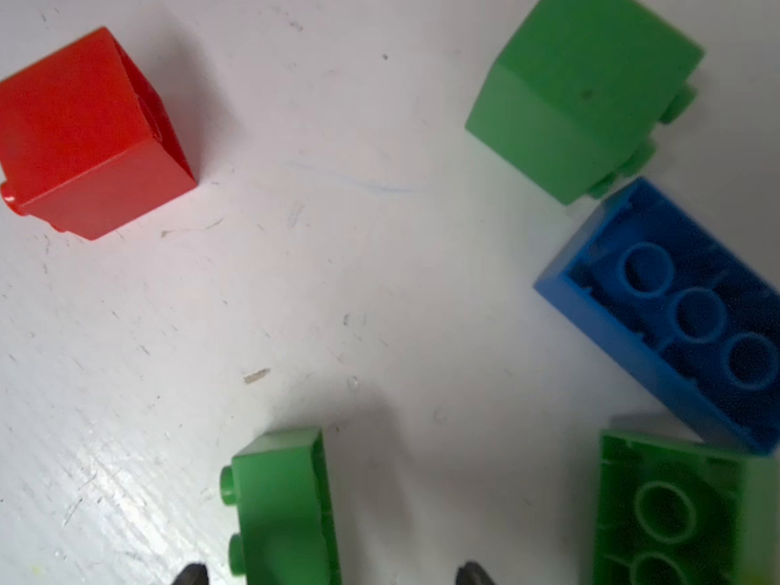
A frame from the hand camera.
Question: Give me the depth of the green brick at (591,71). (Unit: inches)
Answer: I'd estimate 4.2 inches.

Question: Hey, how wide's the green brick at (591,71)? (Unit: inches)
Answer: About 1.6 inches across.

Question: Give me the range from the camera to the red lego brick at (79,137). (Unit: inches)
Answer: 4.4 inches from the camera.

